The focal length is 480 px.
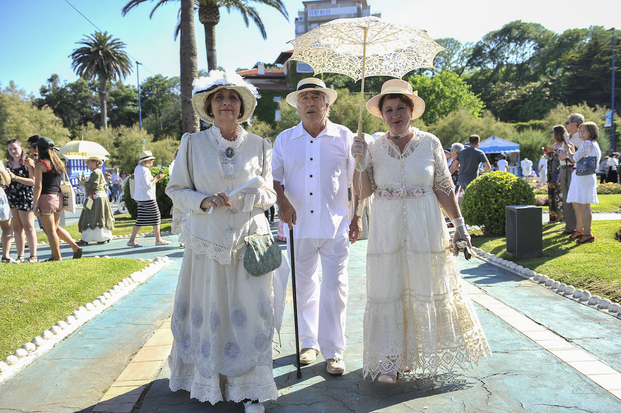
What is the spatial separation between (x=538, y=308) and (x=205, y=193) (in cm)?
386

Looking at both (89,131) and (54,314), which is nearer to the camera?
(54,314)

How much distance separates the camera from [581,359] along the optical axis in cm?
370

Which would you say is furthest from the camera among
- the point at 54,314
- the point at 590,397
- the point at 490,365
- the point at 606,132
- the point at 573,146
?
the point at 606,132

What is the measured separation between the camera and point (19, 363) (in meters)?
3.95

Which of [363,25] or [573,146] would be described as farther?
[573,146]

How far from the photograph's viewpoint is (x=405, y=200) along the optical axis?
11.7 feet

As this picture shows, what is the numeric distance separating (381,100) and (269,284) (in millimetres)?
1650

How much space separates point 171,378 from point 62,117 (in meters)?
63.5

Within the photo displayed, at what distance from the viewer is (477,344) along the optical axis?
3475mm

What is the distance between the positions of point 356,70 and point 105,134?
146ft

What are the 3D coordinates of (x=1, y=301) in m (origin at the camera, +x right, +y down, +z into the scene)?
(-3.35, 1.03, 5.18)

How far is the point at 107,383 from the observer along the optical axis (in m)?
3.58

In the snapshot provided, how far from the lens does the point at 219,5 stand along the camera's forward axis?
16.4 m

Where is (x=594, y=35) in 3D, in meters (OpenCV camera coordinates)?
(38.50, -23.25, 64.75)

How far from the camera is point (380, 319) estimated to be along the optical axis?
11.3ft

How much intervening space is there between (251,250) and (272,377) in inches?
33.3

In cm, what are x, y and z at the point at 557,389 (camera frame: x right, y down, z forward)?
(167, 123, 322)

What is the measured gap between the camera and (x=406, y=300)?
3537 millimetres

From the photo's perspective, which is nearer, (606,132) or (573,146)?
(573,146)

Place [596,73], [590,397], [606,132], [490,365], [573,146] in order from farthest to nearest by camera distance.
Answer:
[596,73] > [606,132] > [573,146] > [490,365] > [590,397]

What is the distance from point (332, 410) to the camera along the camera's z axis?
3074 mm

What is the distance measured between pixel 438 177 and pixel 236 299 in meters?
1.74
